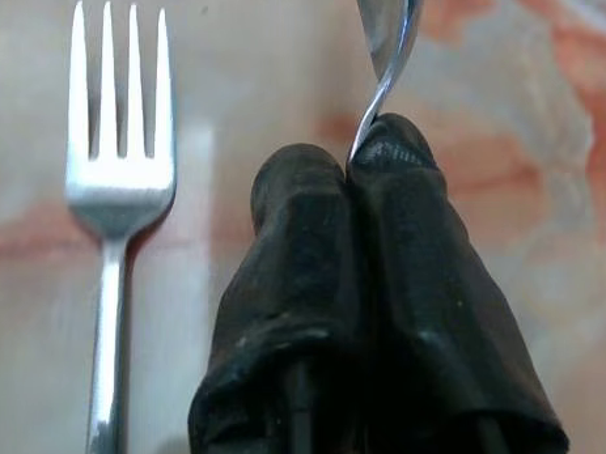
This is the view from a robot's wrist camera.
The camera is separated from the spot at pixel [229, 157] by 12.8 centimetres.
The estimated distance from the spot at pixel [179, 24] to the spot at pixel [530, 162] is 10.8 centimetres.
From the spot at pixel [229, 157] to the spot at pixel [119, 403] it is 6.0 centimetres.
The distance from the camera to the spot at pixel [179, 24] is 14.7 centimetres.
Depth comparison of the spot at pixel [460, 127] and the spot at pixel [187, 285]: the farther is the spot at pixel [460, 127].
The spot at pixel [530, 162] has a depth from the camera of 15.3 centimetres.
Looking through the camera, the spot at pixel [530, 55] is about 17.7 centimetres away.
